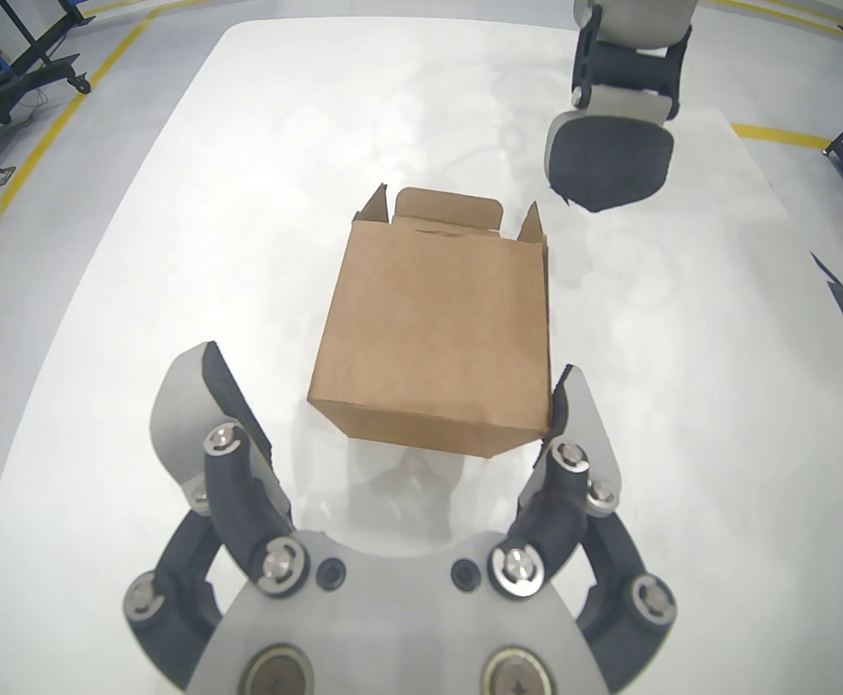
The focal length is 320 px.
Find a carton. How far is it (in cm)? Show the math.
Location: (435, 330)
Endpoints: (330, 306), (548, 336)
Span in pixels = √((548 − 330)² + (336 − 306)²) = 220 px
Actual span ≈ 8.1 cm
Depth = focal length × actual span / span in pixels = 320 × 8.1 / 220 = 11.8 cm
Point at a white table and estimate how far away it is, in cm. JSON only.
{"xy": [199, 198], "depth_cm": 25.0}
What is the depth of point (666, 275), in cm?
22.6
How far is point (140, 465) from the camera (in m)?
0.169
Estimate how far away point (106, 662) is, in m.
0.131
